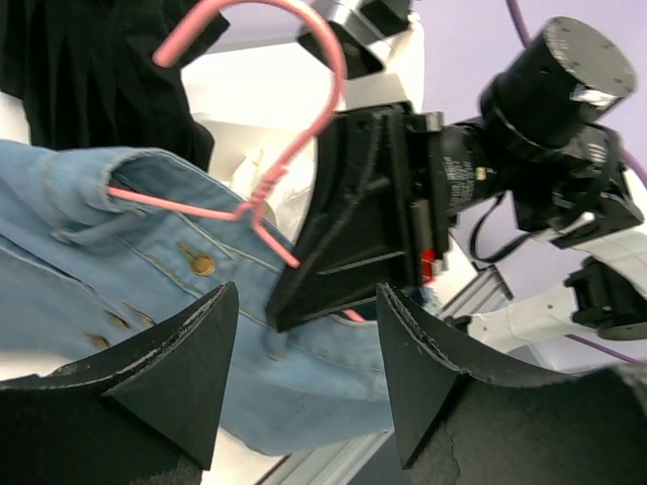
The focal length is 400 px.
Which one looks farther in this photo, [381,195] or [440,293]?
[440,293]

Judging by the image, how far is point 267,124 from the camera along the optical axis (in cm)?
58.6

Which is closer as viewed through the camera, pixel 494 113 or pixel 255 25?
pixel 494 113

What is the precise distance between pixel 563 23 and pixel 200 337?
0.218 meters

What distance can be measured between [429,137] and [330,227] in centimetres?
6.8

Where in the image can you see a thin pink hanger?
[335, 74]

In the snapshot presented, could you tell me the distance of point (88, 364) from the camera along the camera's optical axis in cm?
7.6

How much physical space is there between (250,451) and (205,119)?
46.4 centimetres

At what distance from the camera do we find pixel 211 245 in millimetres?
237

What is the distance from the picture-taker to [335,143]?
0.216 metres

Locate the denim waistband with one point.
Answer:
[151,232]

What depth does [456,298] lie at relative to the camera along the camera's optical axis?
2.857ft

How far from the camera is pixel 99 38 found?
0.327 metres

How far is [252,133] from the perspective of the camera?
1.922 feet

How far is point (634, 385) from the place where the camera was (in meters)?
0.032

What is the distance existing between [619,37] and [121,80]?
2.419 feet

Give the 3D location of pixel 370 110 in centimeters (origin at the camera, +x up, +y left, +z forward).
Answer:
(6.8, -2.5, 19.8)

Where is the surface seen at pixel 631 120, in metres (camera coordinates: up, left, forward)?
(0.206, -0.506, 0.641)

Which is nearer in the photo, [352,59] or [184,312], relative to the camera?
[184,312]
